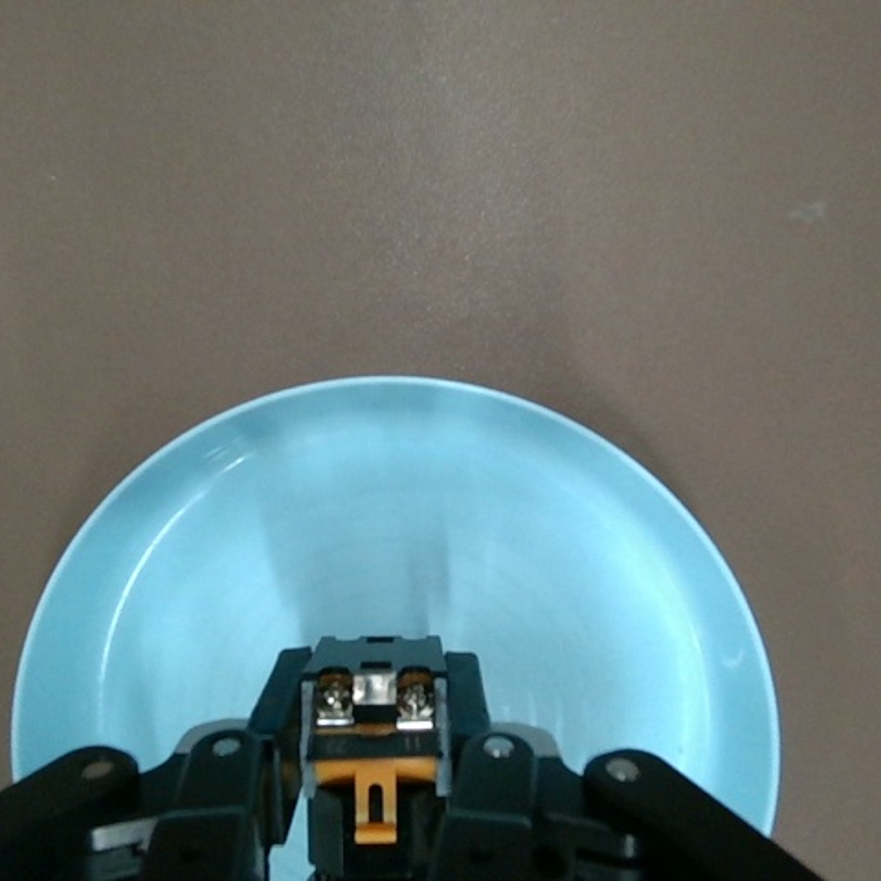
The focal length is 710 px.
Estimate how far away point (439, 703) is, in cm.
13.7
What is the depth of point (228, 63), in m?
0.180
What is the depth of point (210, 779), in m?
0.107
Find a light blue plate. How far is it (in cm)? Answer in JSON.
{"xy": [399, 505], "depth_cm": 18.1}
